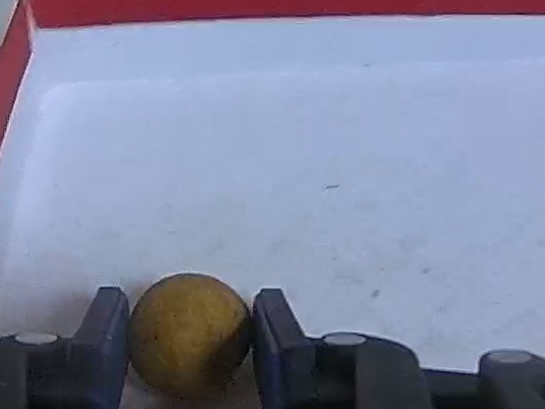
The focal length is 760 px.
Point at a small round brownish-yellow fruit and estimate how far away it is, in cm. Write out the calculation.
Pixel: (189, 322)
Edges: (189, 273), (189, 398)
Apparent span = 398 − 273 = 125 px
Physical span ≈ 2.6 cm
Depth = focal length × physical span ÷ apparent span = 760 × 2.6 ÷ 125 = 15.8 cm
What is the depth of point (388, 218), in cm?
20.1
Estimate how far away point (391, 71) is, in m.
0.25
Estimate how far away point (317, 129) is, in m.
0.23
